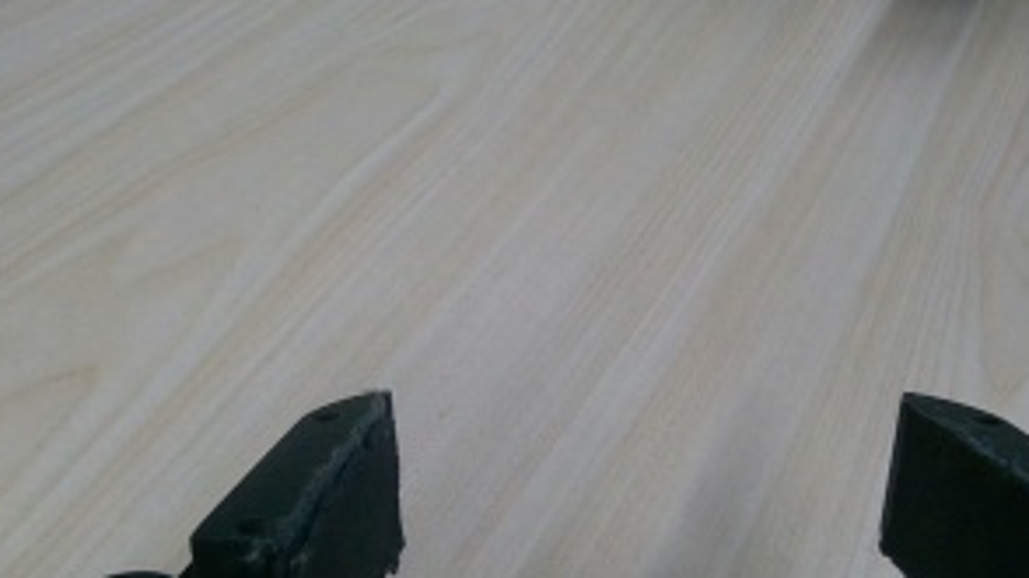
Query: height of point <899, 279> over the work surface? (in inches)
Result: 0.0
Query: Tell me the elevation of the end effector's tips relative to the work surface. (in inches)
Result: 1.4
